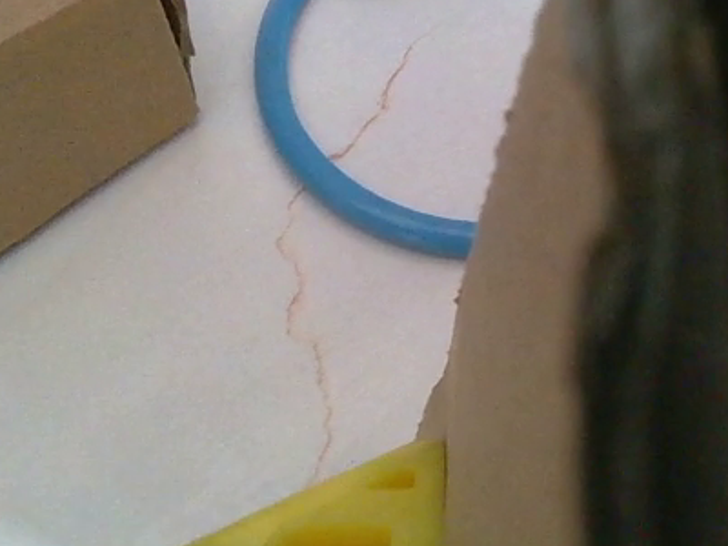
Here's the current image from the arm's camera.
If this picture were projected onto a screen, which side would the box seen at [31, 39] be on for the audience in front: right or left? Left
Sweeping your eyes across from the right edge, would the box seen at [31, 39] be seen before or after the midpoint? After
